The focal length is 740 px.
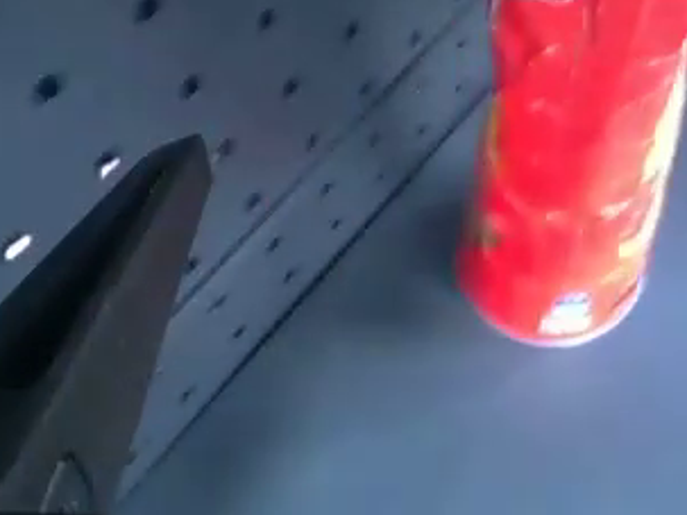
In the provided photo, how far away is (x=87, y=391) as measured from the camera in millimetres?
88

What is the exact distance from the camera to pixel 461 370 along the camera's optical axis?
10.07 inches

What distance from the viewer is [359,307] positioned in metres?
0.271

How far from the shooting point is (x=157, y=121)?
17.5 centimetres

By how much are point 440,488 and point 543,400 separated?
4.5 centimetres

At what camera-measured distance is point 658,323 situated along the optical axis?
253 millimetres

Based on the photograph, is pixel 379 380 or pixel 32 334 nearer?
pixel 32 334

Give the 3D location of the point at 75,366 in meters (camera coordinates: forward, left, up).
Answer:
(0.085, 0.029, -0.012)

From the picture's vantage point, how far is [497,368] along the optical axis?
0.254 meters

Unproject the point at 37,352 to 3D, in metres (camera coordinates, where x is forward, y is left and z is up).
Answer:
(0.090, 0.034, -0.011)

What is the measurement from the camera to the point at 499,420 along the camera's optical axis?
0.809ft

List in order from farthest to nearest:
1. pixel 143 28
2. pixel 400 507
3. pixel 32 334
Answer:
1. pixel 400 507
2. pixel 143 28
3. pixel 32 334

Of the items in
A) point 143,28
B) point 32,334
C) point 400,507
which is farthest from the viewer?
point 400,507

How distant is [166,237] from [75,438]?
0.115ft

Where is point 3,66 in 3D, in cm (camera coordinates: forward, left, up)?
(13.9, 6.0, 3.4)

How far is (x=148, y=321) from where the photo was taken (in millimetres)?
107

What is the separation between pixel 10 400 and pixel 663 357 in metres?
0.221

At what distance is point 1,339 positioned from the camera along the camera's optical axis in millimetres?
88

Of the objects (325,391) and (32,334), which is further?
(325,391)

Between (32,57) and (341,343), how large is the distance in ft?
0.498

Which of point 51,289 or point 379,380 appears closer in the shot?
point 51,289

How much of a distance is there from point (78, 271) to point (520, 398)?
0.183 meters

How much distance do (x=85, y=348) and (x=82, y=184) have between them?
0.089m
